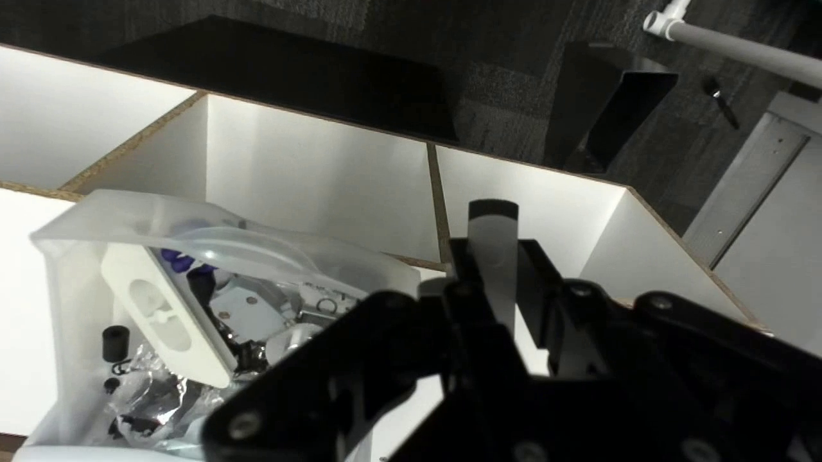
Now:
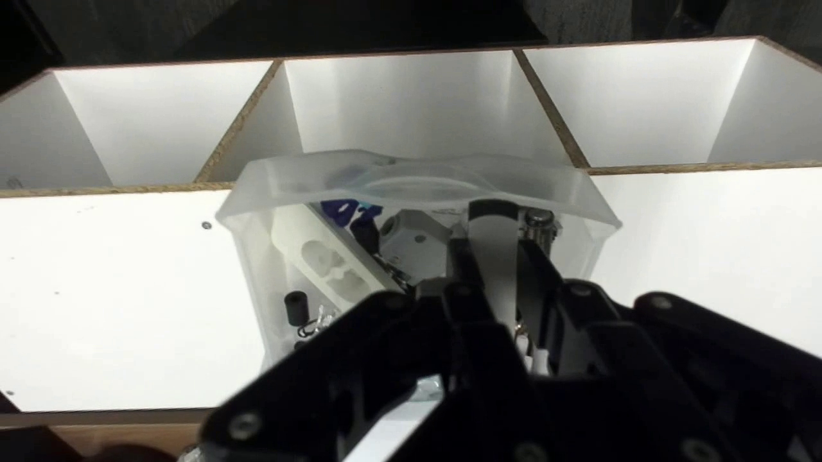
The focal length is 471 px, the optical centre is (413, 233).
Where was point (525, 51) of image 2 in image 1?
[437, 147]
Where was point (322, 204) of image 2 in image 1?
[158, 248]
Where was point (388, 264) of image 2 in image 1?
[217, 317]
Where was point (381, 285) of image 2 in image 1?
[203, 338]
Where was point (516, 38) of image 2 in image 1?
[434, 133]
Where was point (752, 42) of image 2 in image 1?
[623, 190]
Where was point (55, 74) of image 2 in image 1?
out of view
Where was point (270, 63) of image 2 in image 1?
[192, 92]
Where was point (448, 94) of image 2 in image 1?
[361, 166]
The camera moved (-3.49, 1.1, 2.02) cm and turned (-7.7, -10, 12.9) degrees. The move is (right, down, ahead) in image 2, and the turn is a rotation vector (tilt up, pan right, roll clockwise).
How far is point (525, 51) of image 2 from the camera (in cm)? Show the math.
Match in image 1: (437, 147)
Lens distortion: small
With the camera's turn undone = (437, 147) rotated by (7.7, 10, -12.9) degrees = (494, 64)
Parallax in x = 494 − 525 = -31 px
Pixels from centre = 494 − 413 = 81 px
Depth = (focal length × move right − pixels from centre × move ahead) ÷ parallax = (471 × (-3.49) − 81 × 2.02) ÷ (-31) = (-1643.79 − 163.62) ÷ (-31) = -1807.41 ÷ (-31) = 58.3 cm
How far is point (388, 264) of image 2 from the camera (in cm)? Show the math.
Match in image 1: (217, 317)
Lens distortion: small
With the camera's turn undone = (217, 317) rotated by (7.7, 10, -12.9) degrees = (325, 280)
Parallax in x = 325 − 388 = -63 px
Pixels from centre = 325 − 413 = -88 px
Depth = (focal length × move right − pixels from centre × move ahead) ÷ parallax = (471 × (-3.49) − (-88) × 2.02) ÷ (-63) = (-1643.79 − (-177.76)) ÷ (-63) = -1466.03 ÷ (-63) = 23.3 cm
